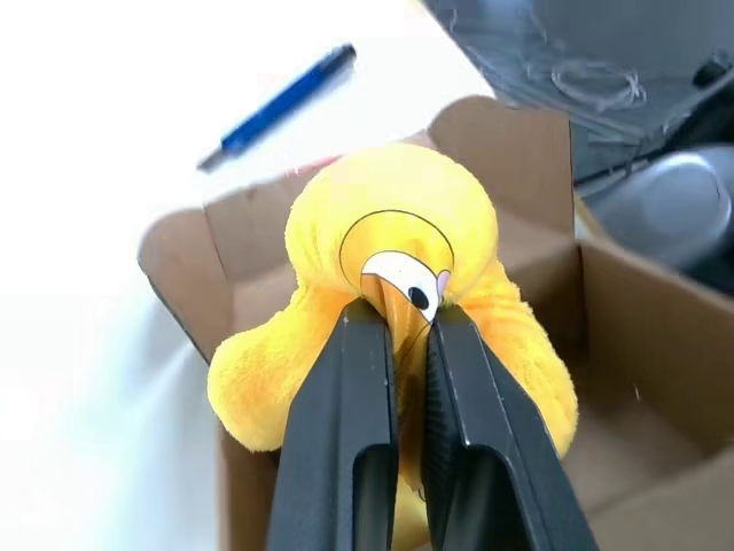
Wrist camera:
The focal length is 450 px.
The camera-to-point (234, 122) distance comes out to three hundred twenty-nine millimetres.
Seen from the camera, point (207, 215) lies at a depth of two hundred thirty millimetres.
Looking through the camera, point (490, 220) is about one hundred five millimetres away.
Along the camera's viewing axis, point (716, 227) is three hundred seventy-eight millimetres out.
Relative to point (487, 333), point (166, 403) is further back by one hundred eight millimetres.
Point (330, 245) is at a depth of ninety-five millimetres.
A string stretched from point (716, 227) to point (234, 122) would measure four hundred two millimetres.
